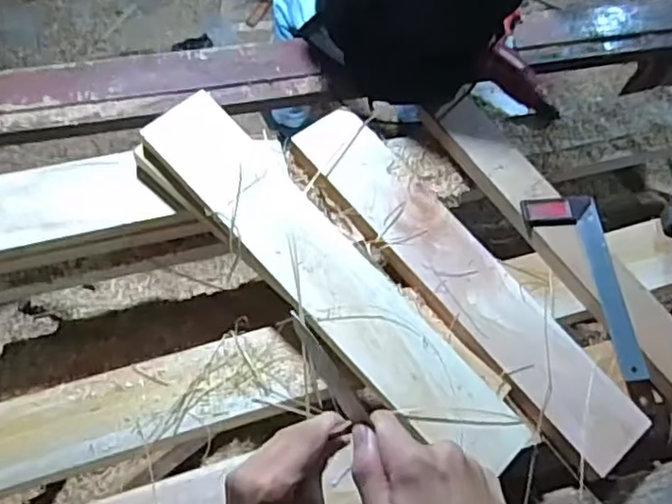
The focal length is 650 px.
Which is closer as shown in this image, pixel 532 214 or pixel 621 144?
pixel 532 214

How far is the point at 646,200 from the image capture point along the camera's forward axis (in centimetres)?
170.5

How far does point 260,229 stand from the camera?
0.91m

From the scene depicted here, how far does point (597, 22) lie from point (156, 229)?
100.9cm

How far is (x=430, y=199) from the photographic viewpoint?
1.04 metres

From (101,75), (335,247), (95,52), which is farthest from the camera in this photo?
(95,52)

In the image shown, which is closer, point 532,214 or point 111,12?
point 532,214

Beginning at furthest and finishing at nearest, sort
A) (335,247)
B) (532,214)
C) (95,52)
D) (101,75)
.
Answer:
(95,52) → (101,75) → (532,214) → (335,247)

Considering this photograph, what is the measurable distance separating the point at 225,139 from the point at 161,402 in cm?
38.5

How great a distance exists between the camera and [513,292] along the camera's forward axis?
0.97 m

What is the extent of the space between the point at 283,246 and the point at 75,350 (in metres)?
0.50

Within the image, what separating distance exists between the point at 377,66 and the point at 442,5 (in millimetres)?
176

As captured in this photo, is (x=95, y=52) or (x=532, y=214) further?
(x=95, y=52)

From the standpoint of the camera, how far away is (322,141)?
1062 mm

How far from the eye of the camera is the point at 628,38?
133.2 centimetres

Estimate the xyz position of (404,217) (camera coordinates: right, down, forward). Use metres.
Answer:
(0.109, -0.055, 1.025)

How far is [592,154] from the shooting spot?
122.8cm

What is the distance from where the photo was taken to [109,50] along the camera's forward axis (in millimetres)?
1914

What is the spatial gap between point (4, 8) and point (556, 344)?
1.90m

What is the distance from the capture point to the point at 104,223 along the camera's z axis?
982 millimetres

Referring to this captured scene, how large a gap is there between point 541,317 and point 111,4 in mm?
1712

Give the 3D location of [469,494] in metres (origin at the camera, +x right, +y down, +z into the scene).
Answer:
(0.073, 0.133, 0.356)

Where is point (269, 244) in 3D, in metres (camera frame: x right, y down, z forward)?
(-0.092, -0.011, 0.909)
